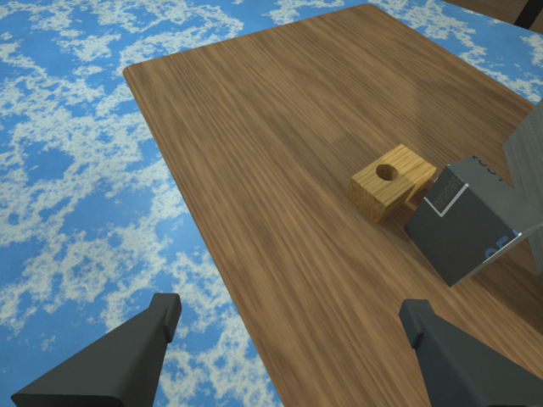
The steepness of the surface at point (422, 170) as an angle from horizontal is 0 deg.
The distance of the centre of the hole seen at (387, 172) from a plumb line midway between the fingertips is 17 centimeters.
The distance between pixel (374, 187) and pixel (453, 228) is 7 centimeters.
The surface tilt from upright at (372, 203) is 0 deg.
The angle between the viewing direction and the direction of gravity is 35 deg.
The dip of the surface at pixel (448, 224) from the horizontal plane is 90 deg.
